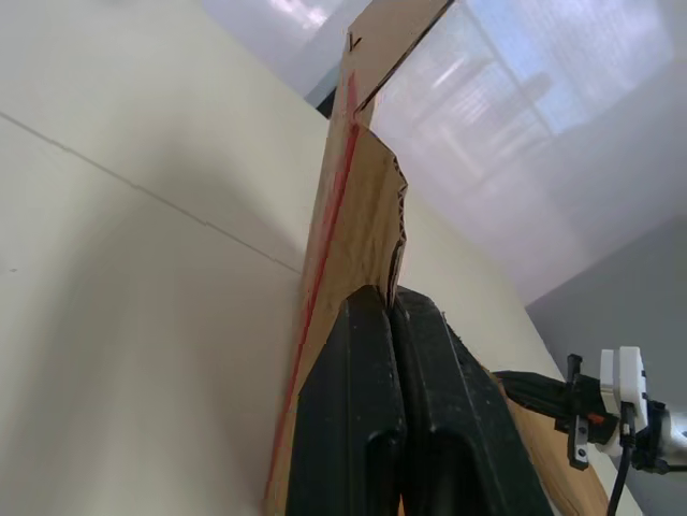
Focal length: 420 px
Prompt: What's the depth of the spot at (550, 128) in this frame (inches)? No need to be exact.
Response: 37

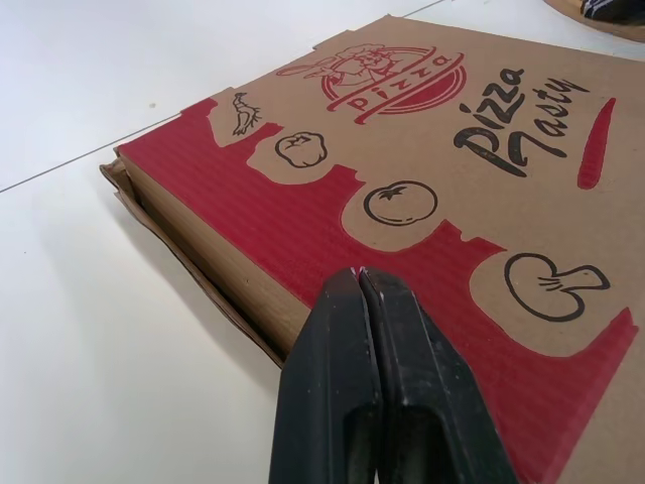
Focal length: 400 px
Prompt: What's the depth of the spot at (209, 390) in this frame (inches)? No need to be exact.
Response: 6

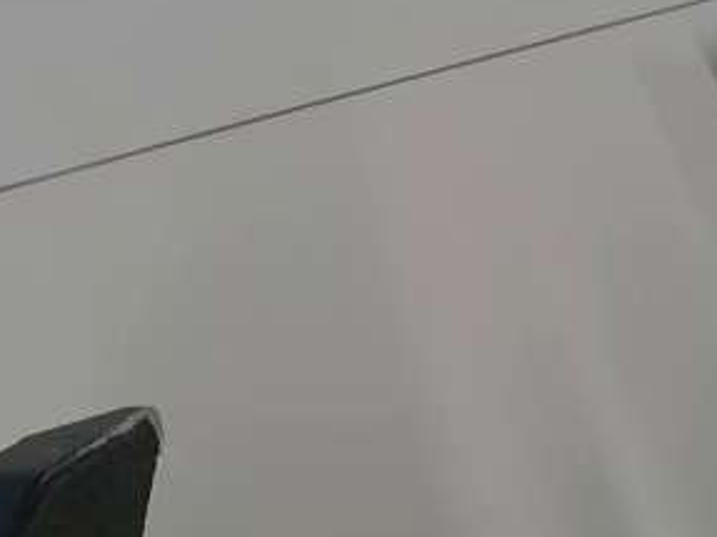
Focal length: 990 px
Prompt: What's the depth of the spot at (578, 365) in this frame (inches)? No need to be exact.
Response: 9

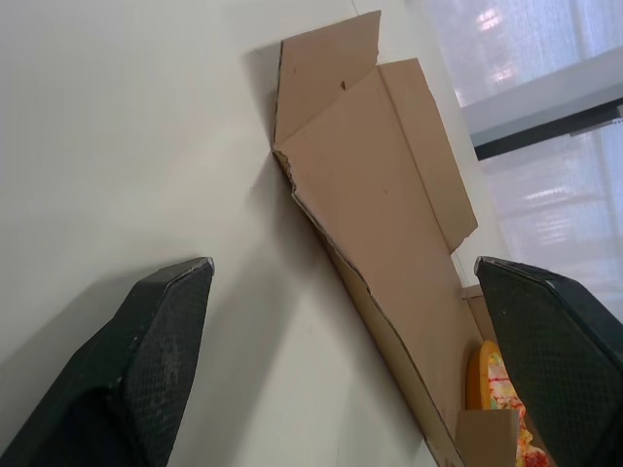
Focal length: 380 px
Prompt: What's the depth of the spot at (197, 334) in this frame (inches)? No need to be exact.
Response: 3

